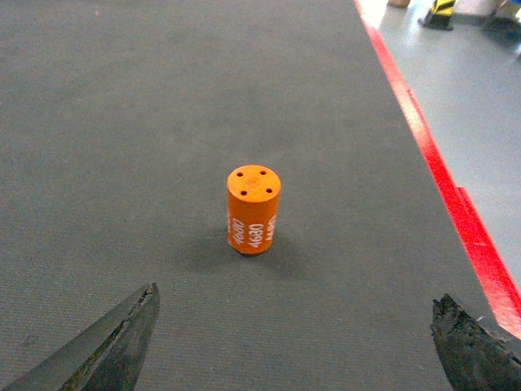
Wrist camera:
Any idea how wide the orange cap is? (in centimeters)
4.1 cm
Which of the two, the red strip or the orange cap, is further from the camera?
the red strip
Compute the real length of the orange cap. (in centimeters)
8.3 cm
